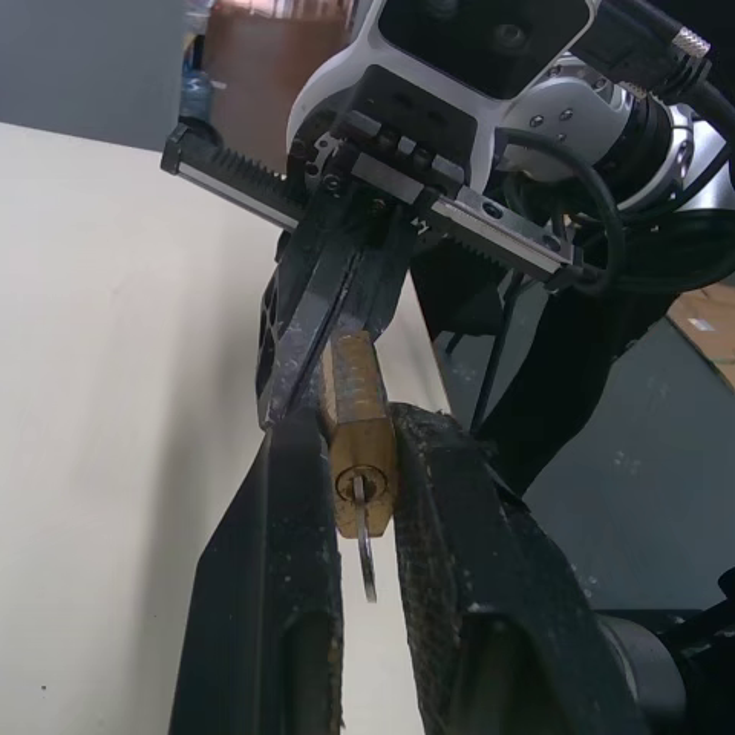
the padlock at pixel [357, 431] span (cm): 3.6
depth of the padlock at pixel [357, 431] (cm): 8.3
